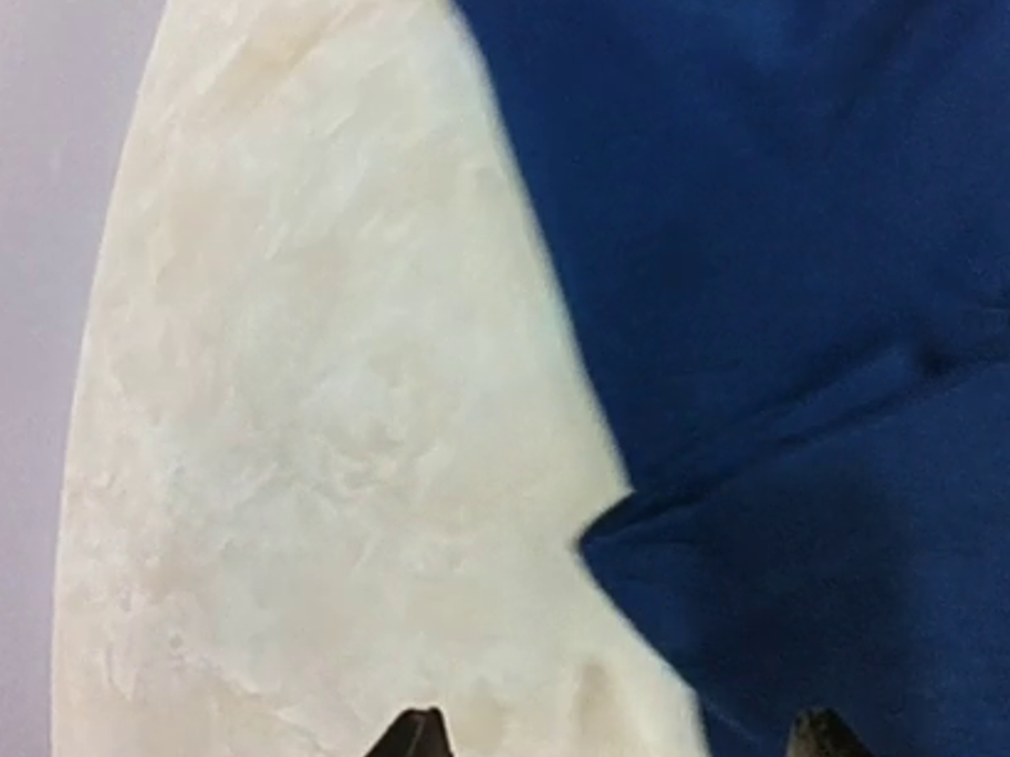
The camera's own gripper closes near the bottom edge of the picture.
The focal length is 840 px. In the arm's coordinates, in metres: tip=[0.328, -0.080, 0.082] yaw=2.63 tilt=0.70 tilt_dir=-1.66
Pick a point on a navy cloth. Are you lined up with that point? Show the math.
Navy cloth: pixel (954, 82)
Where the gripper would land if lowered vertically: (727, 656)
Gap right in the picture ≈ 0.049 m
Gap up in the picture ≈ 0.111 m
Picture right, in the arm's axes = (cos(yaw), sin(yaw)) = (cos(2.63), sin(2.63)) = (-0.872, 0.490)
Picture up, in the arm's axes = (-sin(yaw), cos(yaw)) = (-0.490, -0.872)
Move = gap right · picture right + gap up · picture up = 0.049 · (-0.872, 0.490) + 0.111 · (-0.490, -0.872) = (-0.097, -0.073) m
Goal = tip + move = (0.328, -0.080) + (-0.097, -0.073) = (0.231, -0.153) m
Distance to move = √((-0.097)² + (-0.073)²) = 0.121 m
Lined up (within 0.02 m)? 0.121 ≥ 0.02, so no
